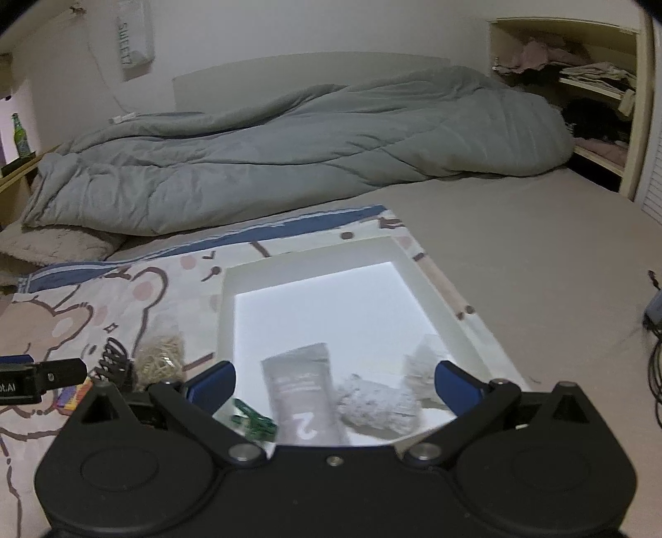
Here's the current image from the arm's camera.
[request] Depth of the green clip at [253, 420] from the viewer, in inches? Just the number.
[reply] 11.0
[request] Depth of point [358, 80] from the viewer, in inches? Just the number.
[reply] 40.6
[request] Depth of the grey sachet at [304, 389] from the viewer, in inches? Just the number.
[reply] 12.1
